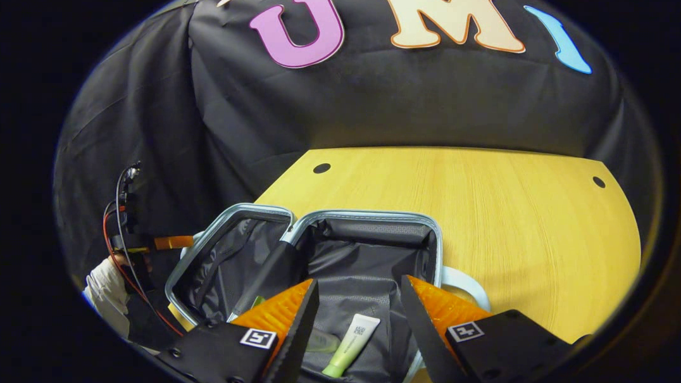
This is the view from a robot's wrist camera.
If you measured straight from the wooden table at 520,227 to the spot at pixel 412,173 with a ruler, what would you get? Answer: ~29.6 cm
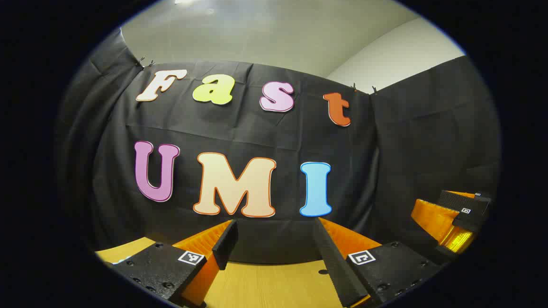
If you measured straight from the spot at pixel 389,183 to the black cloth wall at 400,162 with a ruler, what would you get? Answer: ~14.9 cm
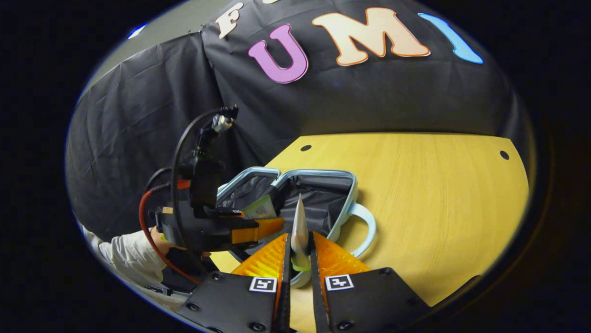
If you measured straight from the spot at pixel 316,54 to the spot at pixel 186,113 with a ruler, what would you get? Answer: ~69.9 cm
